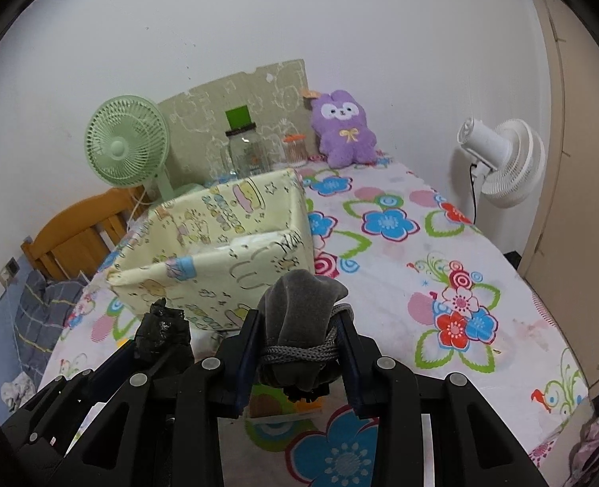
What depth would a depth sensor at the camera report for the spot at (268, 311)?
roughly 105 mm
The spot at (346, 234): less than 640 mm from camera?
yes
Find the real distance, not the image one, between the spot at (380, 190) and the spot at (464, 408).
roughly 403 mm
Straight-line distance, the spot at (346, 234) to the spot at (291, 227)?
roughly 161 mm
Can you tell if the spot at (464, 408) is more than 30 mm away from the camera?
yes
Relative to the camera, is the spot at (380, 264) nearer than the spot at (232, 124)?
yes
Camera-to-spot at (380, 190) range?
roughly 413 mm
